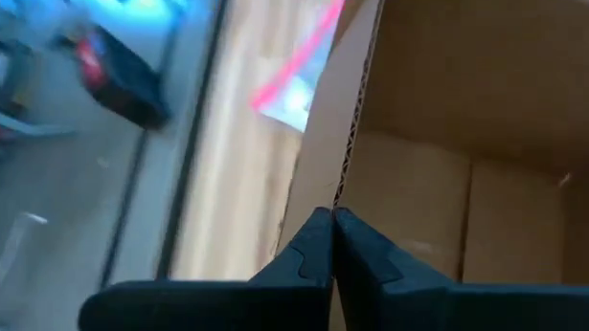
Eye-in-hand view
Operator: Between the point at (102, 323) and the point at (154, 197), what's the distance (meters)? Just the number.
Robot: 1.61
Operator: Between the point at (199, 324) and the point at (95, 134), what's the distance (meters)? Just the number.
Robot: 2.15
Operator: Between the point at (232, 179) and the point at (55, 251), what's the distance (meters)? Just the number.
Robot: 1.65
